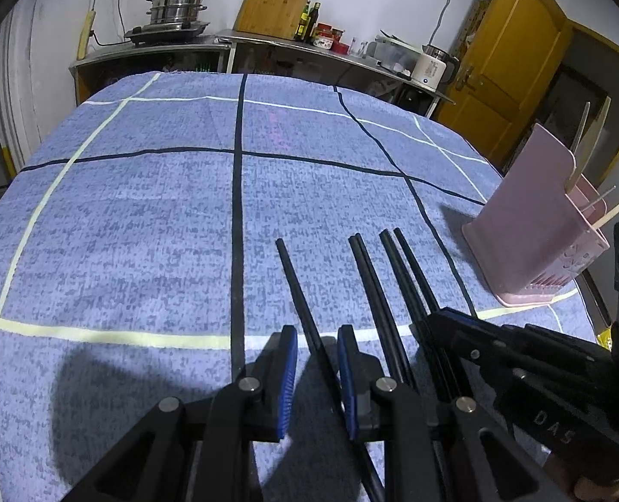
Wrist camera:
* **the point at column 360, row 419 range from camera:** 0.064m
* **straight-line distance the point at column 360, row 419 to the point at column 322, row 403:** 0.049m
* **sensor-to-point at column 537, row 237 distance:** 0.153m
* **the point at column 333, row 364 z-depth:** 0.121m
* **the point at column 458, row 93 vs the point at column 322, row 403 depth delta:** 1.022m
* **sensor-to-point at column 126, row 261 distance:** 0.122m
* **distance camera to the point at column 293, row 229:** 0.172m
